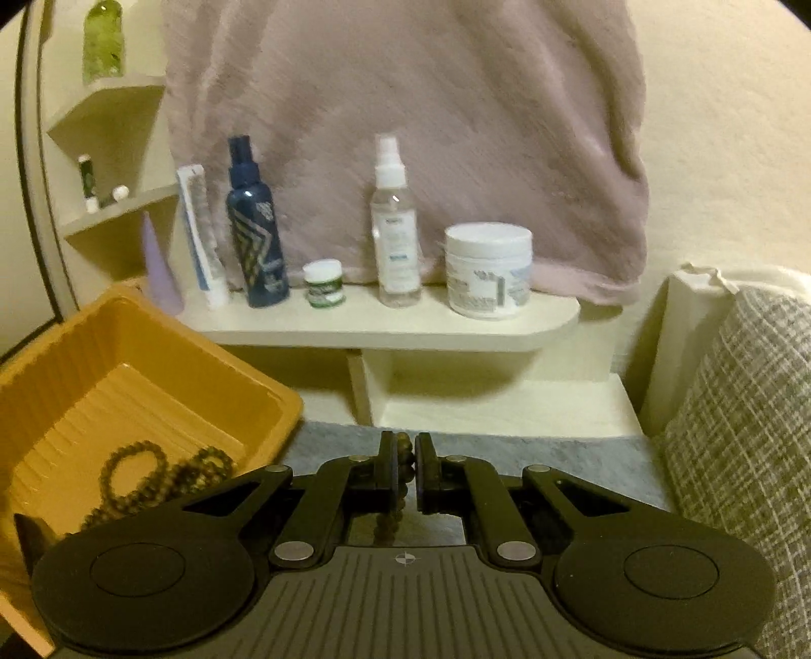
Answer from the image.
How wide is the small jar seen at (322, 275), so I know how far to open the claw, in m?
I'd say 0.030 meters.

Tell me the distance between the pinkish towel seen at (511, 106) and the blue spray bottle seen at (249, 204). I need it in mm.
About 224 millimeters, straight-line.

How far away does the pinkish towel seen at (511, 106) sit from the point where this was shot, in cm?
23.5 centimeters from the camera.

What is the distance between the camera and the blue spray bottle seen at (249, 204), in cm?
Somewhere near 28.0 centimeters.

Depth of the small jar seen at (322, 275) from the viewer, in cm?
Depth: 29.9 centimeters.

